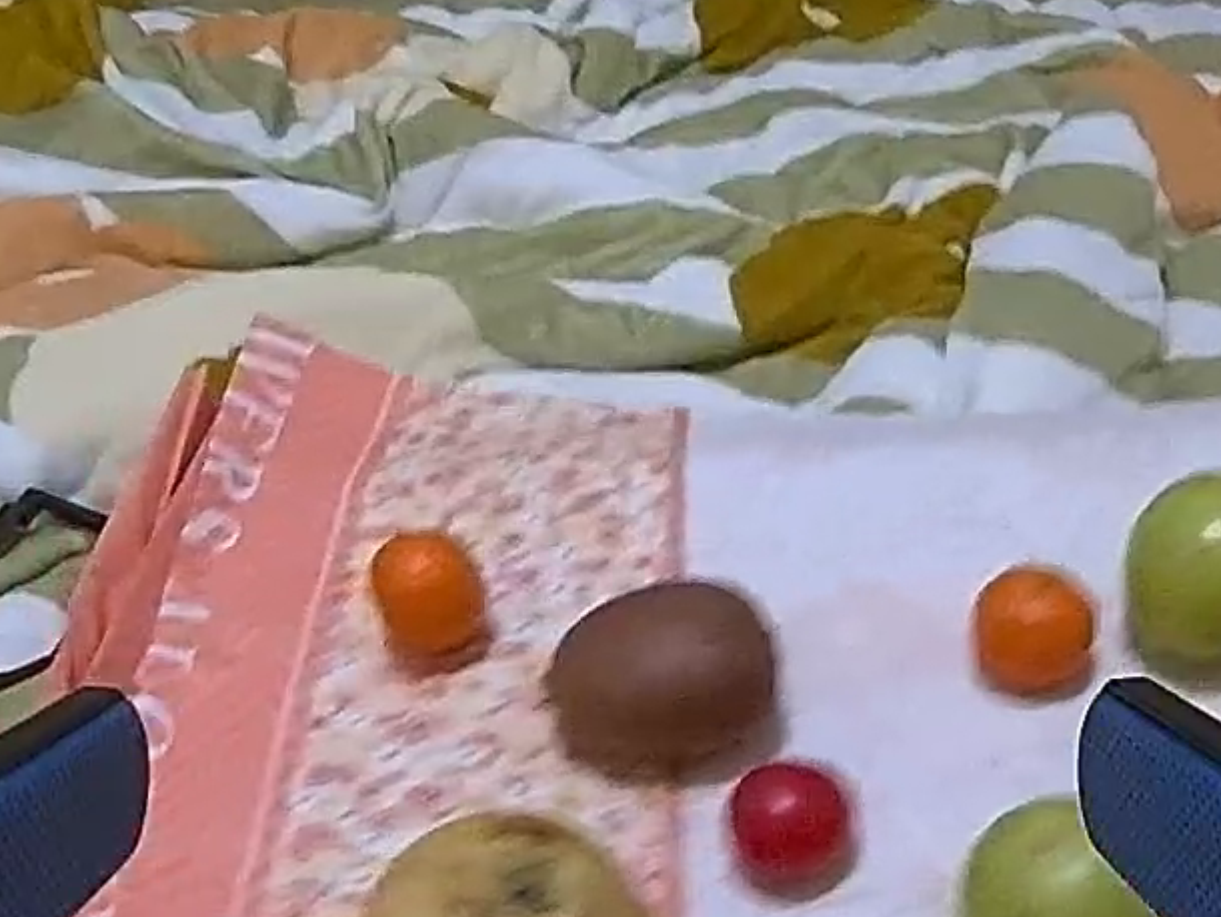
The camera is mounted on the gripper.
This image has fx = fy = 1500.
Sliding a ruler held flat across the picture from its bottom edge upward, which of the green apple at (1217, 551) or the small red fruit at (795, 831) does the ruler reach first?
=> The small red fruit
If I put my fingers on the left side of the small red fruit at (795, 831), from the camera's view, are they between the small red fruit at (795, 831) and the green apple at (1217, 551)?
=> No
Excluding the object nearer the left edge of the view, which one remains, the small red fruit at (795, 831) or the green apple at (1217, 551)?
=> The green apple
